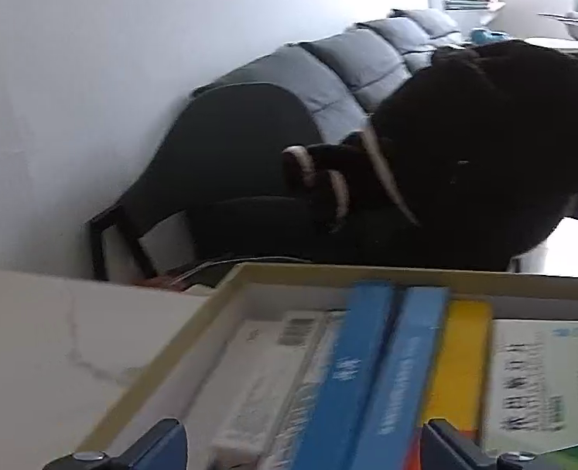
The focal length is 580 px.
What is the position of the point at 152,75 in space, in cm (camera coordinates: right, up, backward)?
(-33.1, 39.1, -134.7)

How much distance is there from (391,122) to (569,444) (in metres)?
0.811

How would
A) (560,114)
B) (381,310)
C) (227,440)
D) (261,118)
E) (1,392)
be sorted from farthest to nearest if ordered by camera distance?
(261,118) > (560,114) > (1,392) > (381,310) > (227,440)

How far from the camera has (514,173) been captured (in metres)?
0.875

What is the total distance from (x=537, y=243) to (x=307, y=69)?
100.5 cm

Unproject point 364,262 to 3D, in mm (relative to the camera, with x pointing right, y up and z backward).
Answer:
(131, -48, -1008)

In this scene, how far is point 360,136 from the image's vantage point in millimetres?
1001

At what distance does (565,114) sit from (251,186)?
69.5 centimetres

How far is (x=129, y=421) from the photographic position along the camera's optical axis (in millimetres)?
281

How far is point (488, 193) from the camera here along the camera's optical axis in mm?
890

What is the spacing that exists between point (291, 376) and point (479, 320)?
0.111 m

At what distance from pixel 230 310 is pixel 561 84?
747mm

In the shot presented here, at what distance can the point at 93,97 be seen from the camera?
118.2 centimetres

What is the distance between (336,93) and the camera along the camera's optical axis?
5.798ft

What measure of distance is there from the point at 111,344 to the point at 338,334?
0.307 metres

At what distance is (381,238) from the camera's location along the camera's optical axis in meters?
1.000

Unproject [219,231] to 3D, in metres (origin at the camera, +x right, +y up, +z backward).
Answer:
(-0.168, 0.010, -1.396)

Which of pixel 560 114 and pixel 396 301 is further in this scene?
pixel 560 114

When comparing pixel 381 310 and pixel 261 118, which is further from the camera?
pixel 261 118

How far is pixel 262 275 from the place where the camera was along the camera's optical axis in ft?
1.262

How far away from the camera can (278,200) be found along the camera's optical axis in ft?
4.230

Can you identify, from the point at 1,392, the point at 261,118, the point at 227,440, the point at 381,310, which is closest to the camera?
the point at 227,440

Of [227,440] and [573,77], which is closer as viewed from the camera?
[227,440]
